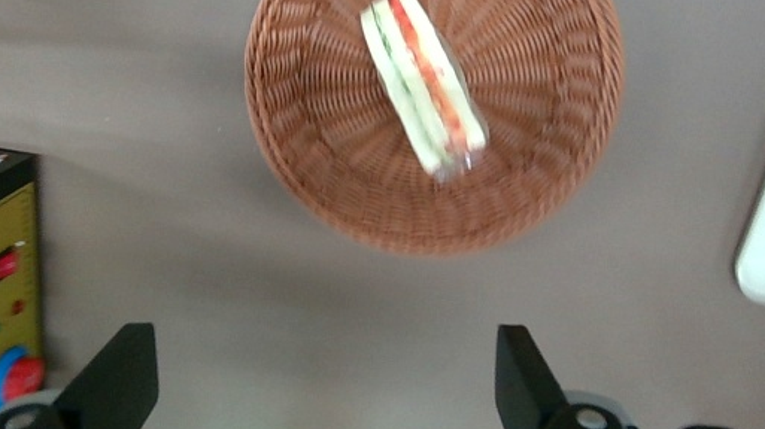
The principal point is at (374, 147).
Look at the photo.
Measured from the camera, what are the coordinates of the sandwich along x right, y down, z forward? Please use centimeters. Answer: (3.5, -4.2, 41.1)
